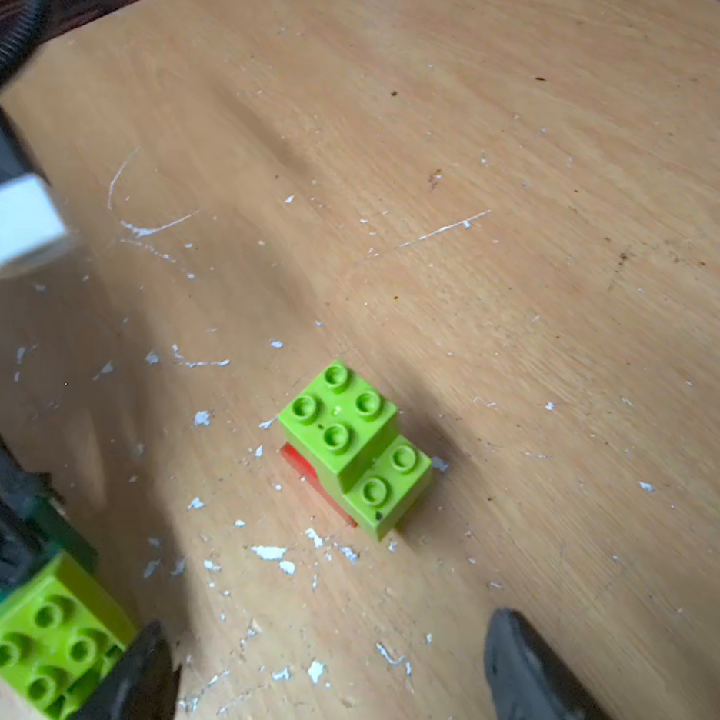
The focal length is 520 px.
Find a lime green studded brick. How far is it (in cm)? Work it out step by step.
Pixel: (338, 421)
Opposite edges: (303, 391), (412, 500)
Apparent size = √((412 - 303)² + (500 - 391)²) = 154 px
Physical size ≈ 5.4 cm
Distance = focal length · physical size / apparent size = 520 · 5.4 / 154 = 18.2 cm
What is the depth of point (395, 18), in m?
0.45
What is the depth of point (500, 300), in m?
0.27
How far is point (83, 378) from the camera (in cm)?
28.5
